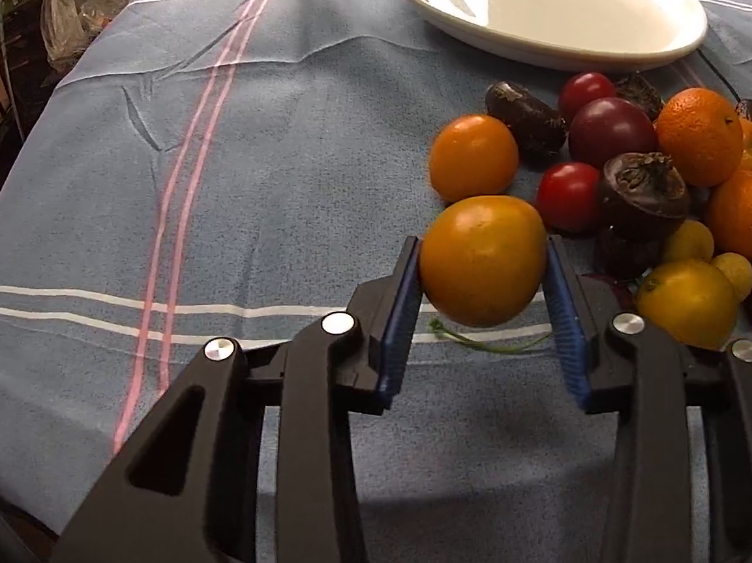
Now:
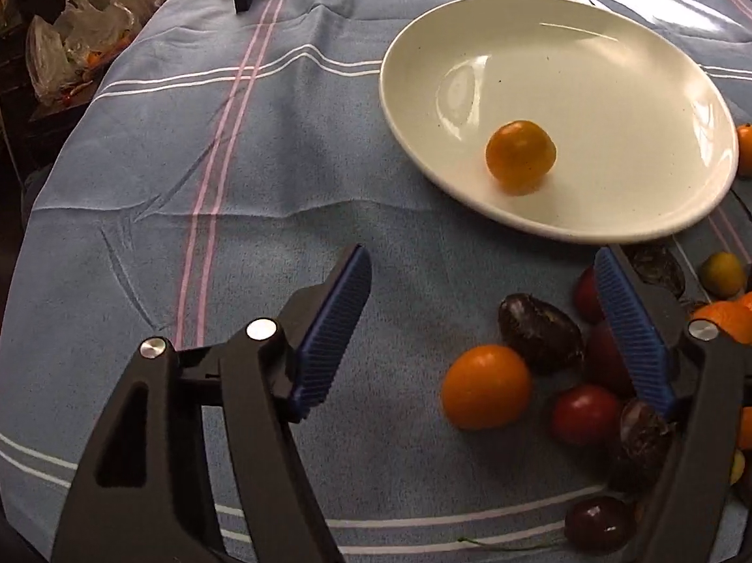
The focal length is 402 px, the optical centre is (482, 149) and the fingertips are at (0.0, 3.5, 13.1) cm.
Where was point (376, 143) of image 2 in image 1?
[383, 14]
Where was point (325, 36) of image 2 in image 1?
out of view
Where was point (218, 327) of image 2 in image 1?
[224, 141]
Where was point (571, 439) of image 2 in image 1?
[558, 221]
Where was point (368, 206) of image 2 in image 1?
[374, 40]
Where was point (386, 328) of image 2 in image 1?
[381, 129]
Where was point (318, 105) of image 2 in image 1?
out of view
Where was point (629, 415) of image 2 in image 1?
[611, 165]
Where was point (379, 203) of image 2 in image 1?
[384, 40]
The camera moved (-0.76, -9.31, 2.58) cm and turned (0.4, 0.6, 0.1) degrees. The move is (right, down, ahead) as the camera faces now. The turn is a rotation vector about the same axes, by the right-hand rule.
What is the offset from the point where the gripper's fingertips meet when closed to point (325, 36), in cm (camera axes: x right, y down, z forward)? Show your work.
Match in image 1: out of view, so can't triangulate
Estimated depth ≈ 32.0 cm
Right of the camera ≈ -13.5 cm
Down from the camera ≈ -9.8 cm
From the fingertips = (right, down, depth) − fingertips = (-13.5, -9.8, 32.0) − (0.0, 3.5, 13.1) = (-13.5, -13.3, 18.9) cm
Would the fingertips close on that exact spot? no
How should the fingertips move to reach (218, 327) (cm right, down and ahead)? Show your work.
Match in image 1: (224, 141)
Lens distortion: too large to triangulate
Estimated depth ≈ 15.5 cm
Right of the camera ≈ -13.2 cm
Down from the camera ≈ 8.9 cm
From the fingertips = (right, down, depth) − fingertips = (-13.2, 8.9, 15.5) − (0.0, 3.5, 13.1) = (-13.2, 5.4, 2.4) cm
Would the fingertips close on that exact spot? no
